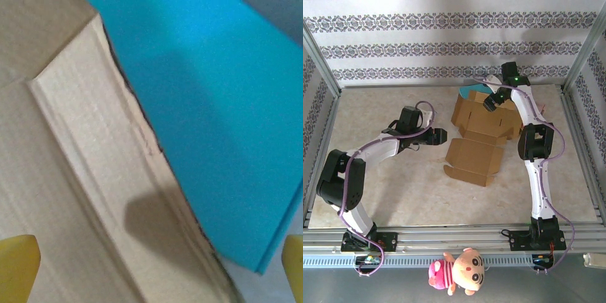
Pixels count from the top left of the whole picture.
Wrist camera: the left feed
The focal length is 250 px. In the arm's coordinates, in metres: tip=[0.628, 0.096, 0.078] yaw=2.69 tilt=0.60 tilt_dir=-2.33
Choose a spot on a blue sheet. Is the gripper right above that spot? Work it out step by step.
Blue sheet: at (229, 127)
Where the gripper would land: (149, 233)
Error right in the image ≈ 0.044 m
Error up in the image ≈ 0.054 m
Image right, in the arm's axes = (cos(yaw), sin(yaw)) = (cos(2.69), sin(2.69)) = (-0.900, 0.436)
Image up, in the arm's axes = (-sin(yaw), cos(yaw)) = (-0.436, -0.900)
Move = error right × image right + error up × image up = 0.044 × (-0.900, 0.436) + 0.054 × (-0.436, -0.900) = (-0.063, -0.029) m
Target = tip + move = (0.628, 0.096) + (-0.063, -0.029) = (0.565, 0.067) m
Distance to move = √((-0.063)² + (-0.029)²) = 0.069 m
Lined up (within 0.02 m)? 0.069 ≥ 0.02, so no
